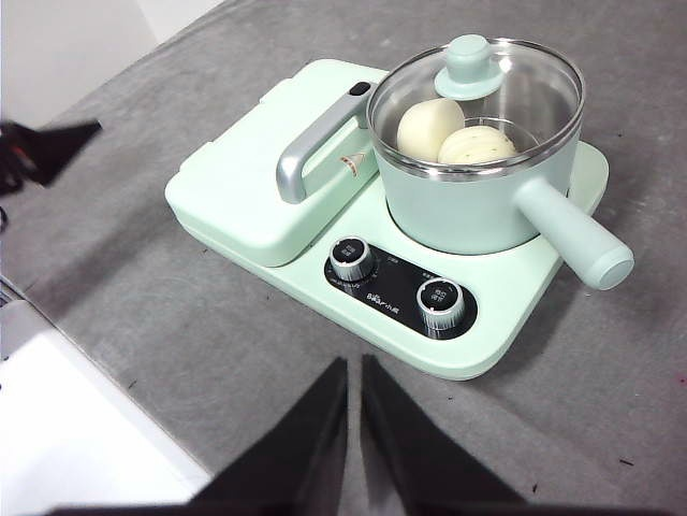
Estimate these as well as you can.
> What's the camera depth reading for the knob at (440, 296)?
0.348 metres
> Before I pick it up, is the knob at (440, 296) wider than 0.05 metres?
no
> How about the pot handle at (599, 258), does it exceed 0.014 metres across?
yes
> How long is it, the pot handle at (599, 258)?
0.086 metres
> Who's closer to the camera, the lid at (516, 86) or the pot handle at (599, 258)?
the pot handle
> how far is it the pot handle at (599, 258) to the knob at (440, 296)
0.107 metres
